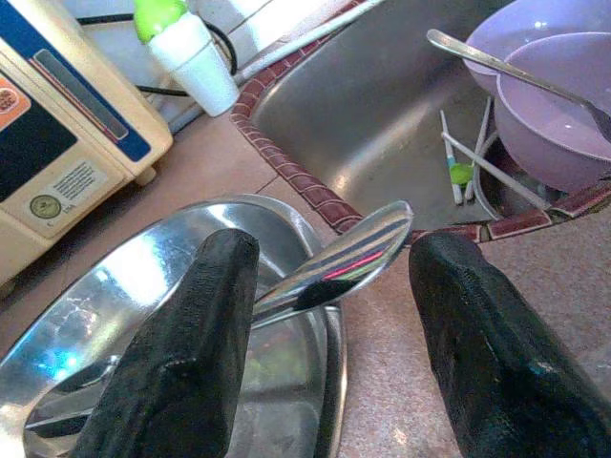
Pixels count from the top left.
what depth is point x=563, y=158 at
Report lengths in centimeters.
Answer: 22.1 cm
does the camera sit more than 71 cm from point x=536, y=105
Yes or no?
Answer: no
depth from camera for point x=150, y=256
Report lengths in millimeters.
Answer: 194 mm
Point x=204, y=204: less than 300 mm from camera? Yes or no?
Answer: yes
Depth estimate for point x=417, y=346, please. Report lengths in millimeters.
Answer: 118 mm
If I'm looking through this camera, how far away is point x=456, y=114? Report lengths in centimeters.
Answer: 40.8 cm
